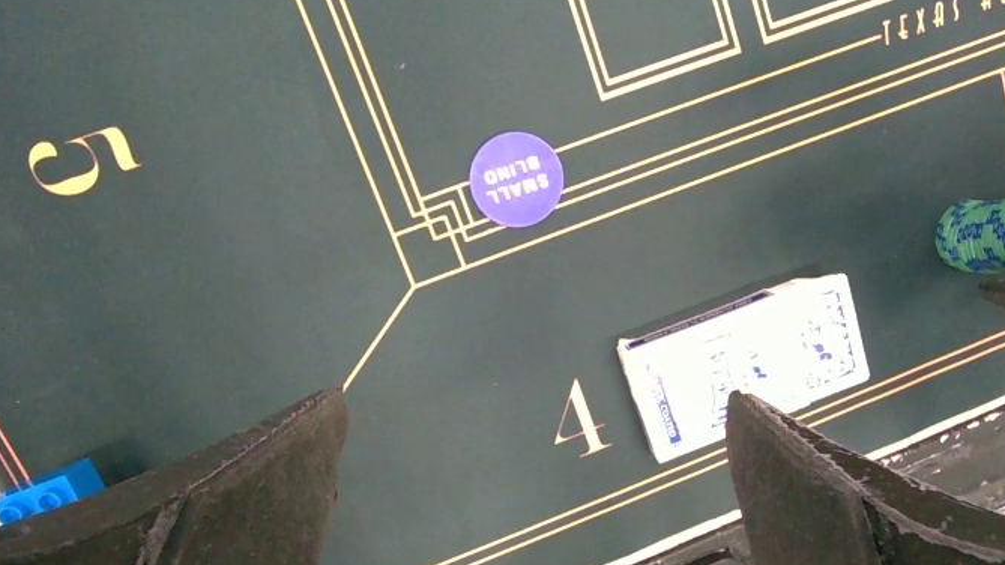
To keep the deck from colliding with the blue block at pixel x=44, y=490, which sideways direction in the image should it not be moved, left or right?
left
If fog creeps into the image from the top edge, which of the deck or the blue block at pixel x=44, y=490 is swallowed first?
the deck
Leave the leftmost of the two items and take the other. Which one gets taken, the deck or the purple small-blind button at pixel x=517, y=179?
the deck
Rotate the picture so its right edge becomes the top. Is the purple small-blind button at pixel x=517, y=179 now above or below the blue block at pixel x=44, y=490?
above
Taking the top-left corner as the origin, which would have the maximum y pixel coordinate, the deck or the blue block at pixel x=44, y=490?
the blue block
